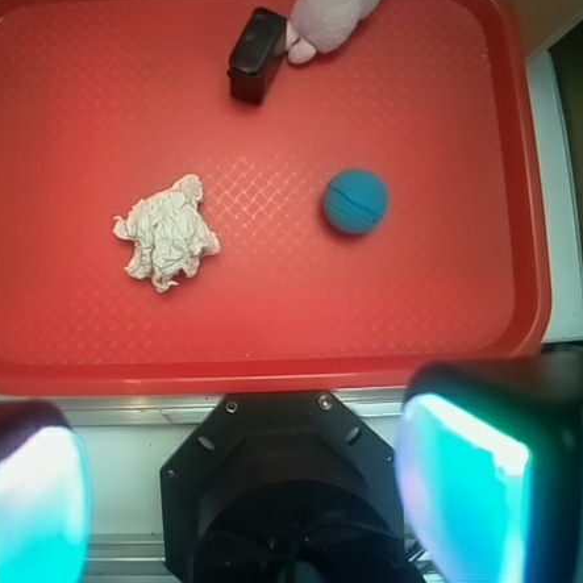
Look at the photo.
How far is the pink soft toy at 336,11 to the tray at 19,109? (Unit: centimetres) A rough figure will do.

22 centimetres

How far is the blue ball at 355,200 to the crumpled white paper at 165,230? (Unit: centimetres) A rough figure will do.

11 centimetres

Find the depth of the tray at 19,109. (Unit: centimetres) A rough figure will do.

29 centimetres

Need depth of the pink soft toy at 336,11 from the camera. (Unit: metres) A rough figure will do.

0.26 metres

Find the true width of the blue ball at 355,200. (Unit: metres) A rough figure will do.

0.04 metres

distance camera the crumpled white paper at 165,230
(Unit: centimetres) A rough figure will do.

24 centimetres

